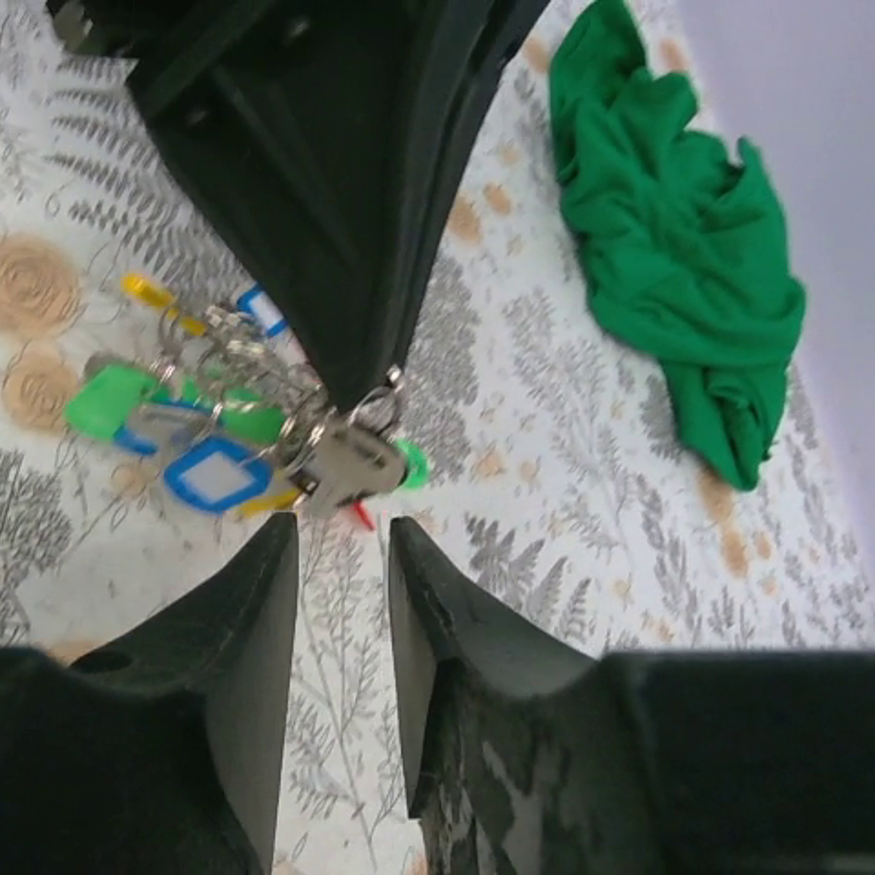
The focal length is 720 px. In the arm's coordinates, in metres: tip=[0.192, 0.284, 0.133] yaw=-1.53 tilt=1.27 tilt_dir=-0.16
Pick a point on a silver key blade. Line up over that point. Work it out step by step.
Silver key blade: at (350, 458)
Where the gripper would land: (155, 599)
Offset right in the picture ≈ 0.012 m
Offset up in the picture ≈ 0.023 m
Picture right, in the arm's axes = (cos(yaw), sin(yaw)) = (cos(-1.53), sin(-1.53)) = (0.041, -0.999)
Picture up, in the arm's axes = (-sin(yaw), cos(yaw)) = (0.999, 0.041)
Move = offset right × picture right + offset up × picture up = 0.012 × (0.041, -0.999) + 0.023 × (0.999, 0.041) = (0.023, -0.011) m
New position = tip + move = (0.192, 0.284) + (0.023, -0.011) = (0.215, 0.273) m
Distance to move = √(0.023² + (-0.011)²) = 0.025 m
Lined up before the move (within 0.02 m)? 0.025 ≥ 0.02, so no
